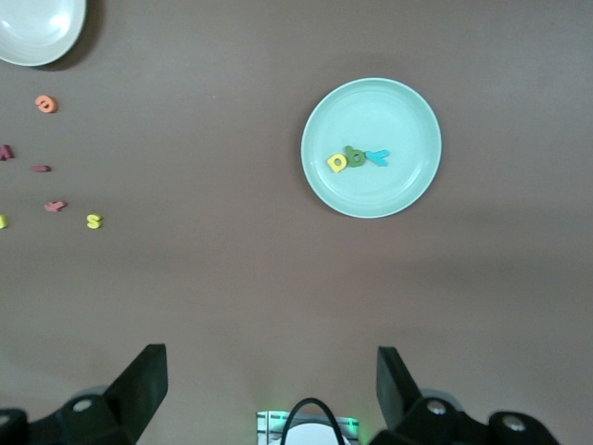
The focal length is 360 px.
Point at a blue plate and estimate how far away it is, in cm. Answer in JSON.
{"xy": [369, 115], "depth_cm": 52.0}
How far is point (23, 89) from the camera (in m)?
0.558
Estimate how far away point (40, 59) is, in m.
0.529
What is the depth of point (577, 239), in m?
0.550
